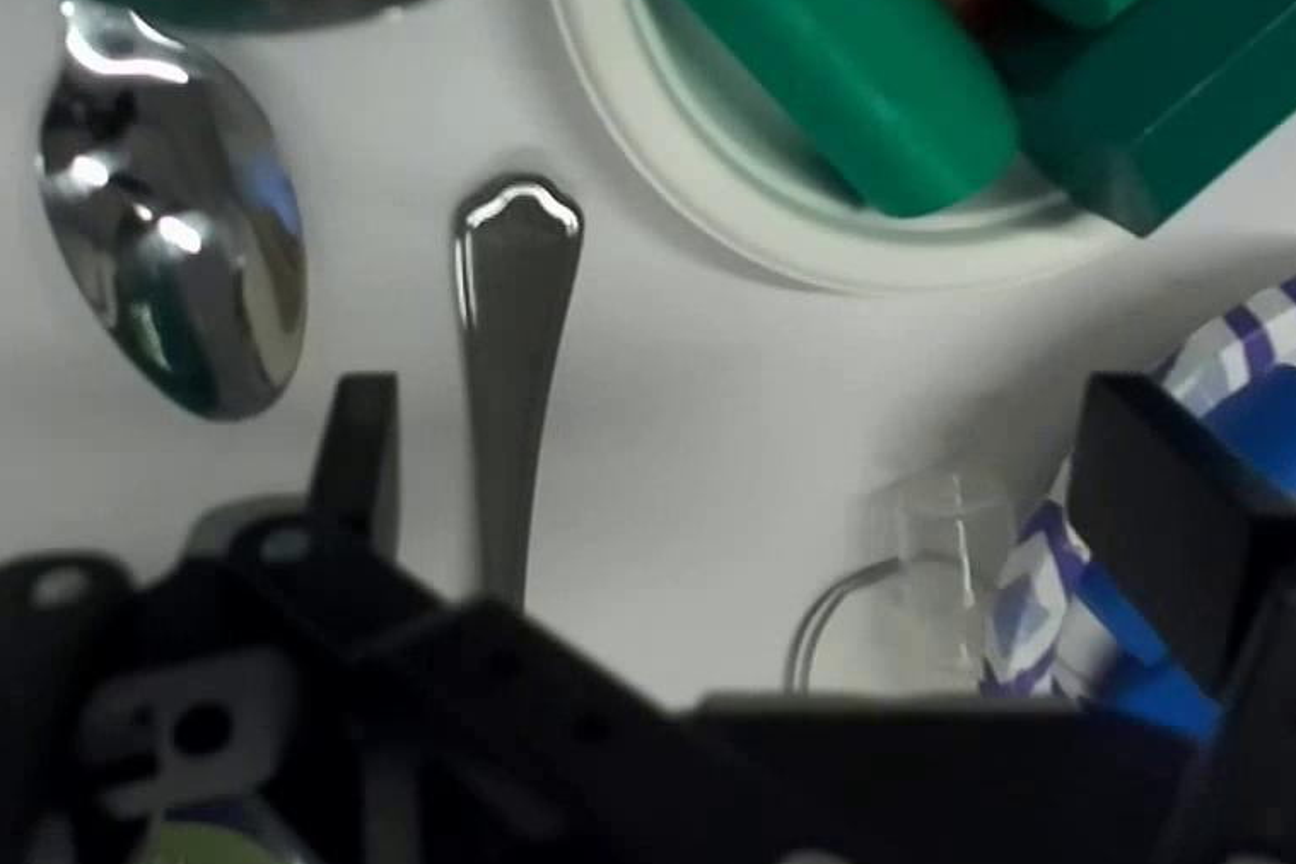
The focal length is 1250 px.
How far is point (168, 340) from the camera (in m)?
0.198
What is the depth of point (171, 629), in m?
0.111
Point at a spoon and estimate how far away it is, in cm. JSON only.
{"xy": [175, 241], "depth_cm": 19.4}
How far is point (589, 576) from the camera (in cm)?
25.5
